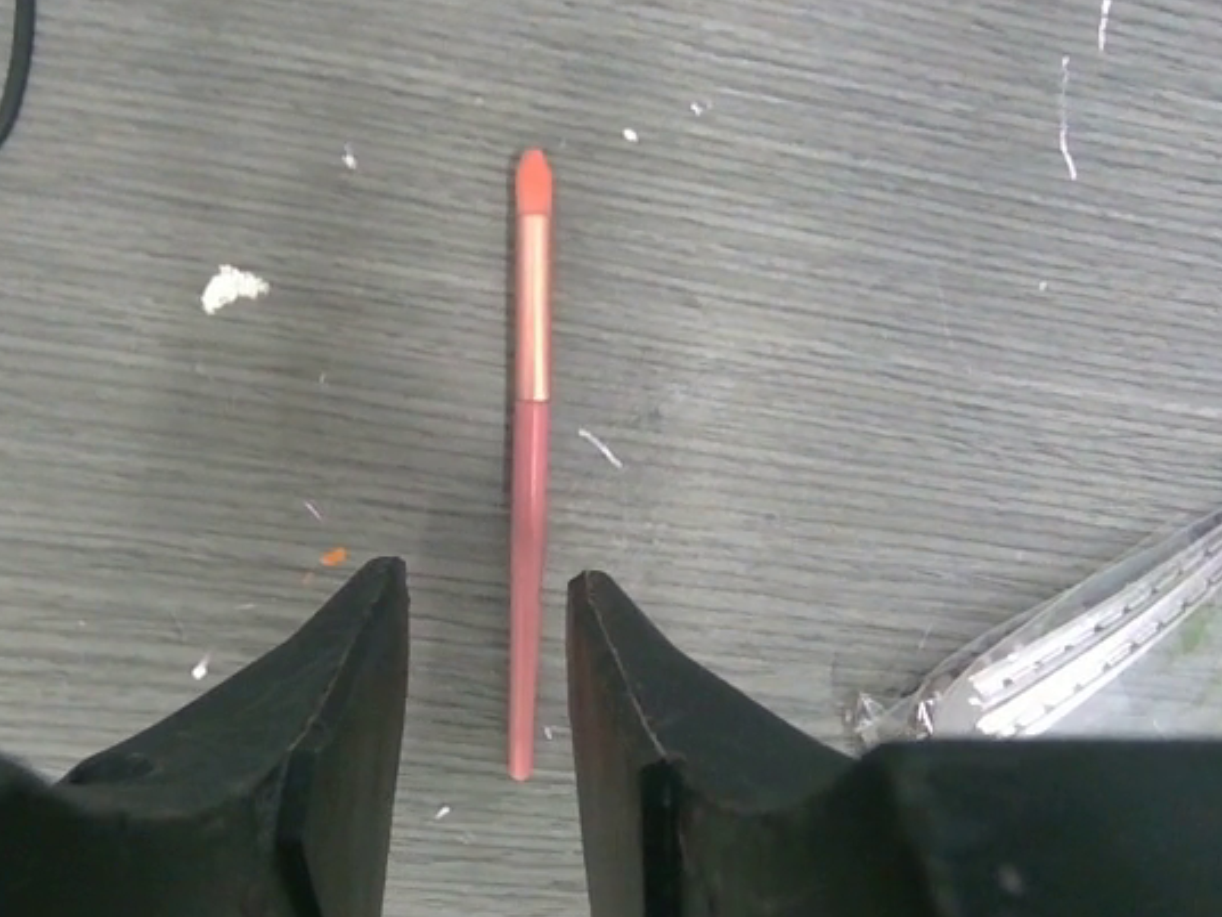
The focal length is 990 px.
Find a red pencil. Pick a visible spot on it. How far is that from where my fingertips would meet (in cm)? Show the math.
Where the fingertips would meet: pixel (483, 593), depth ≈ 14.9 cm
Red pencil: pixel (532, 174), depth ≈ 15.5 cm
Forward = object depth − fingertip depth = 15.5 − 14.9 = 0.6 cm
Right of the fingertips ≈ 0.8 cm
Down from the fingertips ≈ -6.5 cm
Total distance = √(forward² + right² + down²) = √(0.6² + 0.8² + (-6.5)²) = 6.6 cm
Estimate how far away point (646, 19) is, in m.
0.15
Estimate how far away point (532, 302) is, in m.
0.16
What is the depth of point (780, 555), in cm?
17.4
